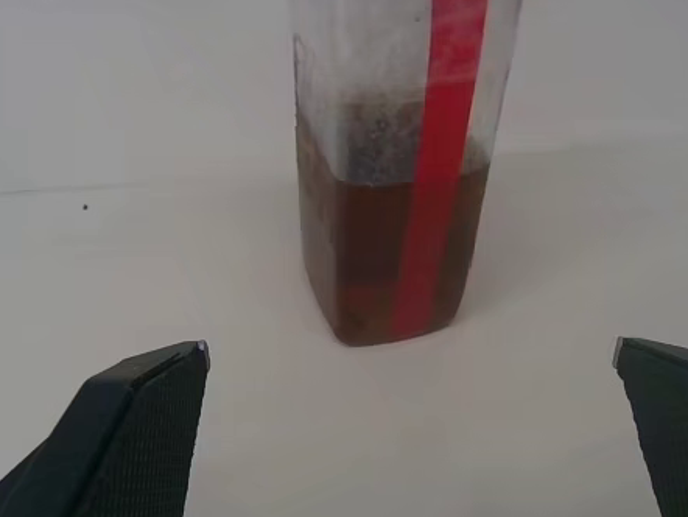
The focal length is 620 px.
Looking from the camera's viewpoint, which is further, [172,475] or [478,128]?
[478,128]

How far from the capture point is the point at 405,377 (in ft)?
0.579

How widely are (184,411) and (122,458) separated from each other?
0.022 m

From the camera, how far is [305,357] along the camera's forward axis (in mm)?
182

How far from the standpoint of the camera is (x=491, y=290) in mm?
202

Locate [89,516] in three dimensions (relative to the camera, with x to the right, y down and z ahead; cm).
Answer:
(-2.5, 2.6, 6.0)

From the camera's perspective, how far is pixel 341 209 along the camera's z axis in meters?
0.157

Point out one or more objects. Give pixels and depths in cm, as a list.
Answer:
- reddish-brown drink (382, 246): 16.3 cm

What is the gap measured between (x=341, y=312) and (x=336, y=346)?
15 mm

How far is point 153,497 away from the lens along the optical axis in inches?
2.97

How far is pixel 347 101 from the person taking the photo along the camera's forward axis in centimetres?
14.1

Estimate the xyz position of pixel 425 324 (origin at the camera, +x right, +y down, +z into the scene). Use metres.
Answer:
(0.025, 0.020, 0.184)

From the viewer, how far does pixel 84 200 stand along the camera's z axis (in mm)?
236

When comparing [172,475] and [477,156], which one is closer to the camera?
[172,475]

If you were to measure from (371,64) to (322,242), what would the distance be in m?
0.055

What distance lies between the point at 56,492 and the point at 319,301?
0.439ft

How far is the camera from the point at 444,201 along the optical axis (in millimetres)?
159
